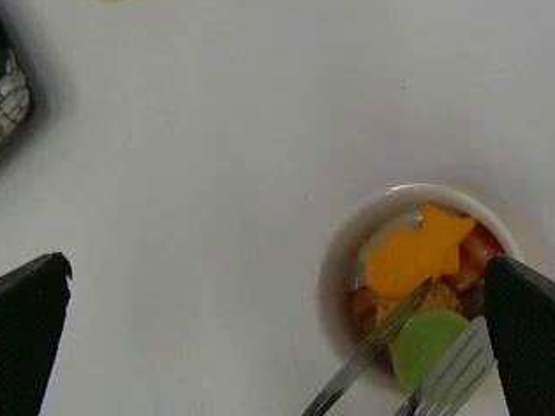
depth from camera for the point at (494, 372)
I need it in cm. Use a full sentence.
The distance from the camera to the point at (494, 372) is 35.6 centimeters.

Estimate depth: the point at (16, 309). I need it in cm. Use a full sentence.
Judging by eye, the point at (16, 309) is 12.8 centimeters from the camera.

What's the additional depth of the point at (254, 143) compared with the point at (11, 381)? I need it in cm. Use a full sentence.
The depth offset of the point at (254, 143) relative to the point at (11, 381) is 33.2 centimeters.

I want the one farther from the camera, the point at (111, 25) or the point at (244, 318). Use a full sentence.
Of the point at (111, 25) and the point at (244, 318), the more distant from the viewpoint is the point at (111, 25).

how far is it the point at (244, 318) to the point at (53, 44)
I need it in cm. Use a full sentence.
Measured point to point, the point at (244, 318) and the point at (53, 44) are 27.1 centimeters apart.

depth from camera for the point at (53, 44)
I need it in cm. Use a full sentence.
The point at (53, 44) has a depth from the camera of 54.0 centimeters.

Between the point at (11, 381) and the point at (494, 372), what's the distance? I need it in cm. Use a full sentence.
The vector from the point at (11, 381) to the point at (494, 372) has a length of 28.5 centimeters.

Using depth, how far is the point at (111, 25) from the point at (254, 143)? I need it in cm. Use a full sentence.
A string stretched from the point at (111, 25) to the point at (254, 143) would measure 16.1 centimeters.

